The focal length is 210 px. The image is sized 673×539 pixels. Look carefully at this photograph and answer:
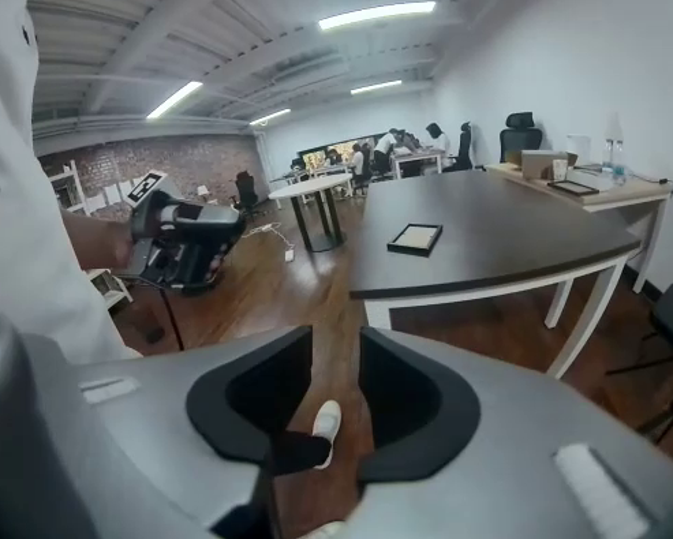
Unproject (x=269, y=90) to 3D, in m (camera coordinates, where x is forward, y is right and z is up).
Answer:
(2.859, -1.280, 3.254)

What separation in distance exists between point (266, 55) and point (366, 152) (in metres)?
2.653

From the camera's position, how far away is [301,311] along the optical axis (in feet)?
4.638

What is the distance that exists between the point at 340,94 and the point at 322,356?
5193 mm

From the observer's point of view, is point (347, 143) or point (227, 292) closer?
point (227, 292)

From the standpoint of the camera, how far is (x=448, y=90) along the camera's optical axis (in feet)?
8.460

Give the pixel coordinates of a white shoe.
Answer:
(328, 419)

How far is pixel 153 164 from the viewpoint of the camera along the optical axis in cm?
251.3

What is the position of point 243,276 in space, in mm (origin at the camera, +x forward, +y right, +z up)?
(2023, -944, -86)

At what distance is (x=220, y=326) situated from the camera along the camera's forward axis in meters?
1.414

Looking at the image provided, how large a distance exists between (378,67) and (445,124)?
1.796 metres

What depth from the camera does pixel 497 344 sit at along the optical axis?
2.728ft

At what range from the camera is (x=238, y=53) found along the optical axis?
1.720m

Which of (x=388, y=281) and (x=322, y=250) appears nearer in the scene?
(x=388, y=281)

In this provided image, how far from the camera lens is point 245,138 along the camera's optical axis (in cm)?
457.8

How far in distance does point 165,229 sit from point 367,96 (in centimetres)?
535.2

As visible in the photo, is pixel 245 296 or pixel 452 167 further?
pixel 452 167

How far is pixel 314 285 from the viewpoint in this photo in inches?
64.53
